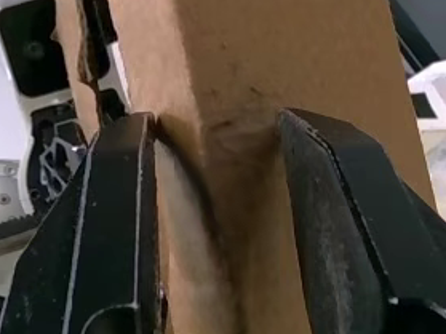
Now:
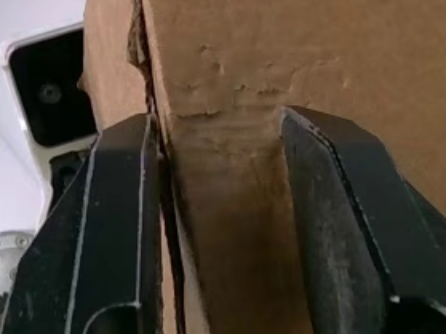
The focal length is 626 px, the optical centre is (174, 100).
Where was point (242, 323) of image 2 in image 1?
moved
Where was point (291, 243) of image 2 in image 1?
on the gripper
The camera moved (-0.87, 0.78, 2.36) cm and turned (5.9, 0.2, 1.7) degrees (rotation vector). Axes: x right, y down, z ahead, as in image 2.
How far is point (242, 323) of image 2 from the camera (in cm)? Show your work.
Same point in image 1: it moved, so can't triangulate
Depth ≈ 8.9 cm
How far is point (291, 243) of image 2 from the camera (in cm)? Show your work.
Same point in image 1: it moves with the camera, so can't triangulate
Depth ≈ 9.4 cm
